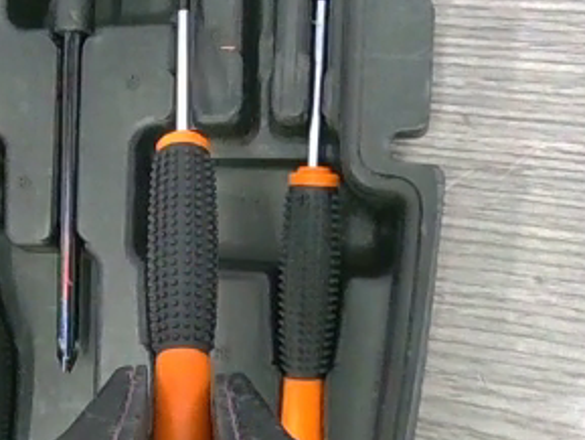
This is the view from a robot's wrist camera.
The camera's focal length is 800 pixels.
* **the small screwdriver at [181, 264] depth estimate:** 14 cm
* **camera depth of the surface at [239, 351]:** 18 cm
* **the surface at [581, 88] depth from viewpoint:** 19 cm
* **lens-to-surface at [160, 315] distance:** 14 cm
* **line length the surface at [290, 195] to the small screwdriver at [181, 264]:** 4 cm
* **the surface at [126, 98] z-depth:** 18 cm
* **the surface at [290, 195] range from camera:** 18 cm
